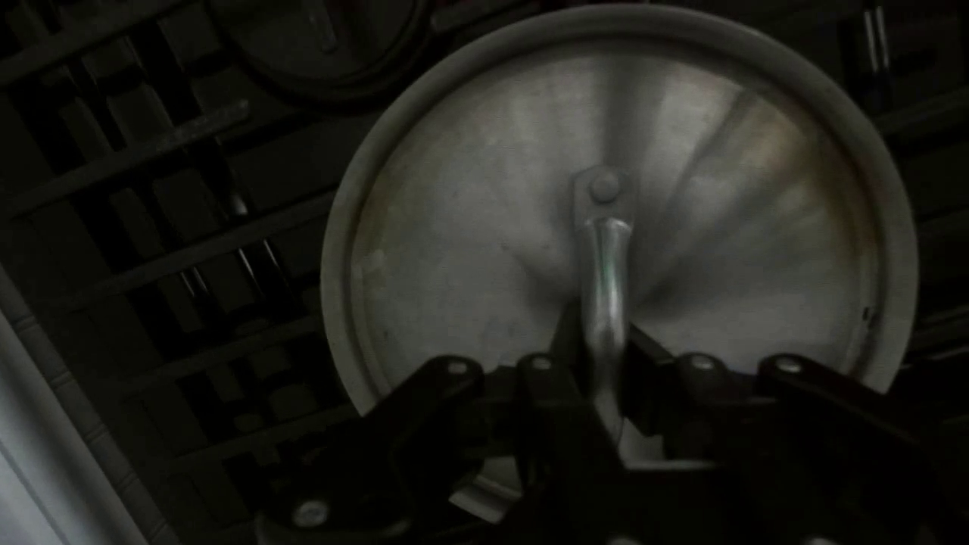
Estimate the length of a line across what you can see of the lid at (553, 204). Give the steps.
Physical span ≈ 17.7 cm
Edge pixels: (331, 213), (903, 191)
Span in the image = √((903 - 331)² + (213 - 191)²) = 572 px
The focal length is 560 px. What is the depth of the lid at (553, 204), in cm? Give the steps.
Distance = focal length · physical span / span in the image = 560 · 17.7 / 572 = 17.3 cm
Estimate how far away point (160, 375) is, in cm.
28.6
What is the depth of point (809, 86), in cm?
16.4
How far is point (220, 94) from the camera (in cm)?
26.1
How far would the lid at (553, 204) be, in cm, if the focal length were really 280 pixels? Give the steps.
Distance = focal length · physical span / span in the image = 280 · 17.7 / 572 = 8.7 cm
